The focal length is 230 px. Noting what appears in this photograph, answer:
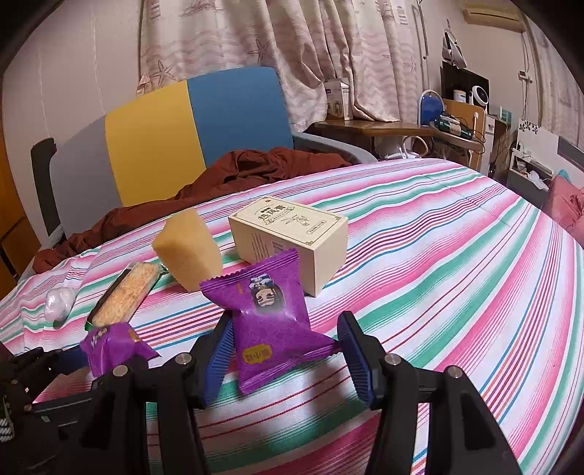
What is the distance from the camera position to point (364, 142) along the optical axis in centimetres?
77.5

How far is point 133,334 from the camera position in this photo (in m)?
0.13

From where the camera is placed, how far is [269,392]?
118 millimetres

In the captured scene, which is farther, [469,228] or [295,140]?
[295,140]

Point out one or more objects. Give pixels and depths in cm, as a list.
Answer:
- cream box (292,238): 16.3 cm

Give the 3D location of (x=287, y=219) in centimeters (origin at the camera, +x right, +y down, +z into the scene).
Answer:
(0.1, -2.9, 18.4)

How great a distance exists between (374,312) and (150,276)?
0.699ft

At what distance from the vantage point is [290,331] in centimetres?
10.2

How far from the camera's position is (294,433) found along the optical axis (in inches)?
3.75

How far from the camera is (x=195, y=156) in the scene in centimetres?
74.7

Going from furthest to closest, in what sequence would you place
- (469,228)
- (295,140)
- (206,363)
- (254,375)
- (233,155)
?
(295,140)
(233,155)
(469,228)
(254,375)
(206,363)

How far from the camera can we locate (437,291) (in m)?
0.16

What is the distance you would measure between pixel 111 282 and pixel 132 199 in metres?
0.68

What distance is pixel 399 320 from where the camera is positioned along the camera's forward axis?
0.15 meters

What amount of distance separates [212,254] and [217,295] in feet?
0.33

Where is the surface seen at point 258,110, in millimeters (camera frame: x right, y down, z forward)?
(-114, -581, 767)

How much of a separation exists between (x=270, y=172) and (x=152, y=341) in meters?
0.49

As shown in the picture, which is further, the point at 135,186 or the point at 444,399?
the point at 135,186
